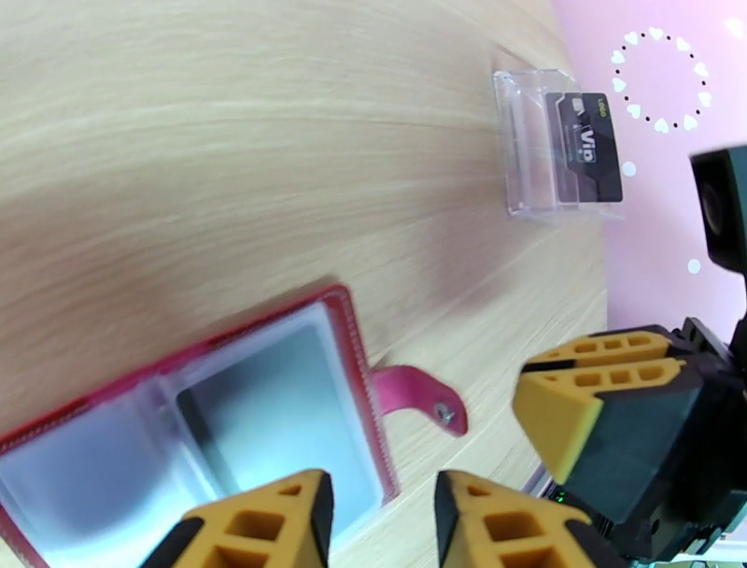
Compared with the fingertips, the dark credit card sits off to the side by 15.1 centimeters to the right.
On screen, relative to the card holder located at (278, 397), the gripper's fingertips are lower.
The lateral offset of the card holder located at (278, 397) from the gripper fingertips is 3.4 centimeters to the left.
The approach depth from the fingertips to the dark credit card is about 21.0 centimeters.
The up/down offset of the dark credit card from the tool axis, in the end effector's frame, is 7.7 centimeters up.
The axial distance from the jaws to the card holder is 3.5 centimeters.
